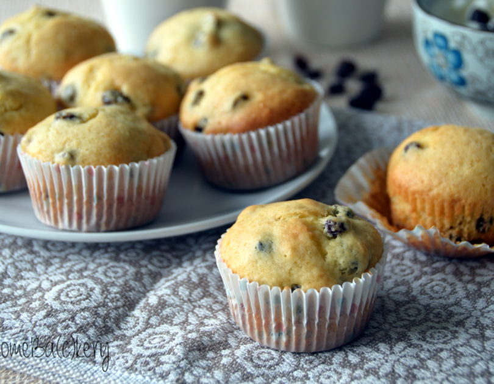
4 cm: is the muffin on tablecloth at <301, 273> wider than that?
A. No
B. Yes
Answer:
B
Find the distance between the muffin on tablecloth at <301, 273> and the paper cupcake liner at <301, 310>. In cm, please.
Answer:
1.6 cm
In this picture, how far from the camera is the muffin on tablecloth at <301, 273>?
A. 24.1 cm
B. 39.2 cm
C. 63.6 cm
Answer:
B
